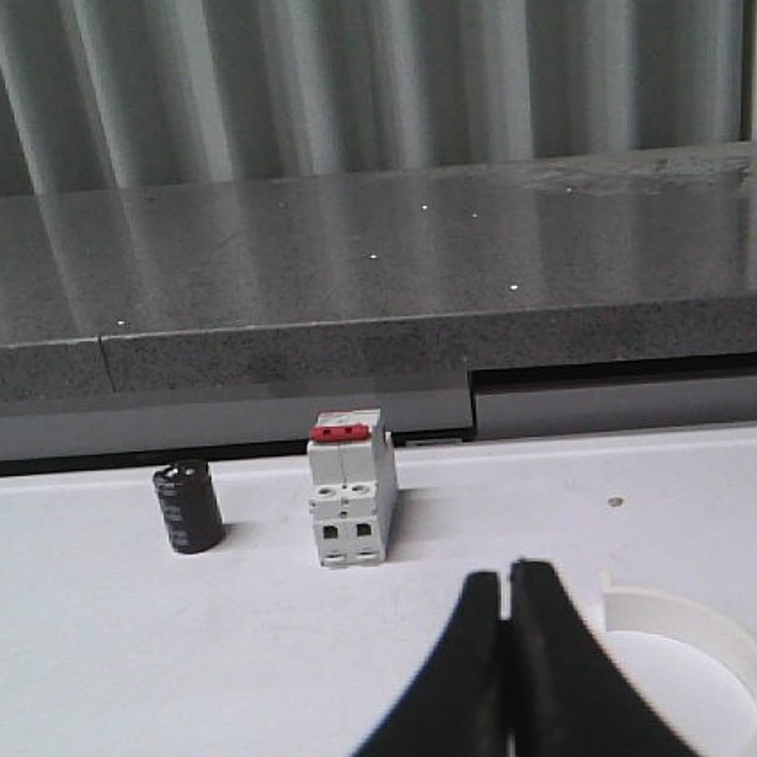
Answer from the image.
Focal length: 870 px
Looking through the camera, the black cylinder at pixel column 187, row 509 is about 49 centimeters away.
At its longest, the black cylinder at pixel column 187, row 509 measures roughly 5 centimeters.
